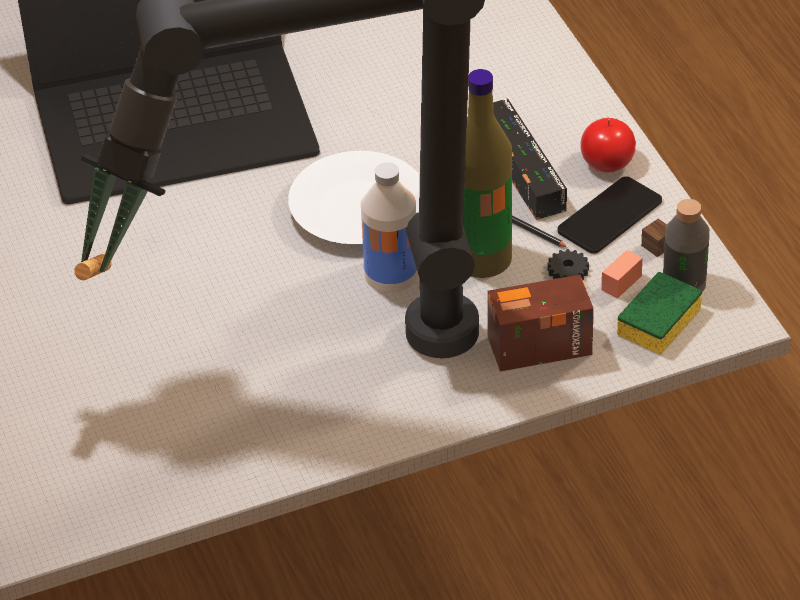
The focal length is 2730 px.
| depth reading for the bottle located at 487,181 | 3.4 m. |
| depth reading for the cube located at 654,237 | 3.5 m. |
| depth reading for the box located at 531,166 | 3.6 m. |
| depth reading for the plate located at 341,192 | 3.6 m. |
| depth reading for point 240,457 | 3.3 m. |
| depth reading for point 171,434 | 3.3 m. |
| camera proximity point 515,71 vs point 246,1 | Point 246,1. |
